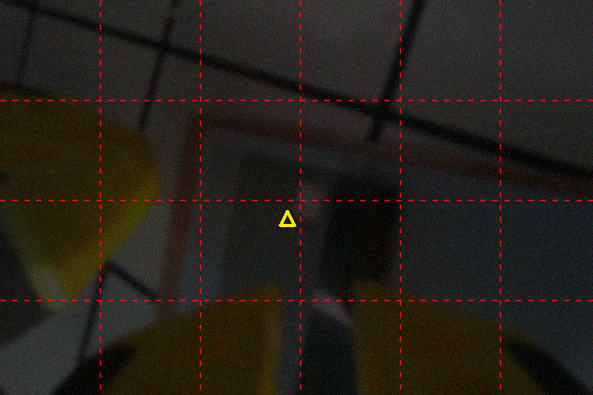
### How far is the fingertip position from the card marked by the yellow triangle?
about 4.0 cm

